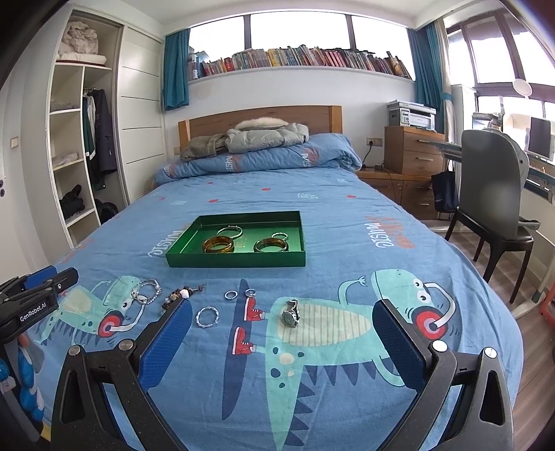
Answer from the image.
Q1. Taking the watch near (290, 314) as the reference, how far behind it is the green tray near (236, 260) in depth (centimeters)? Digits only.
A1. 11.8

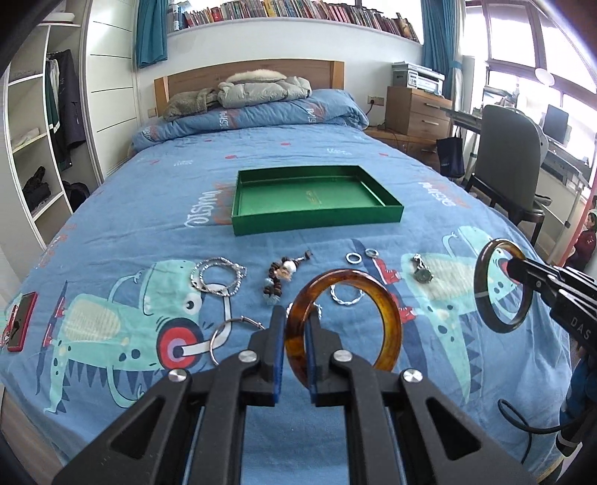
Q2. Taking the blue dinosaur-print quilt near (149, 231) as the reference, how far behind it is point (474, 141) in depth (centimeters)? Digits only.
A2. 100.3

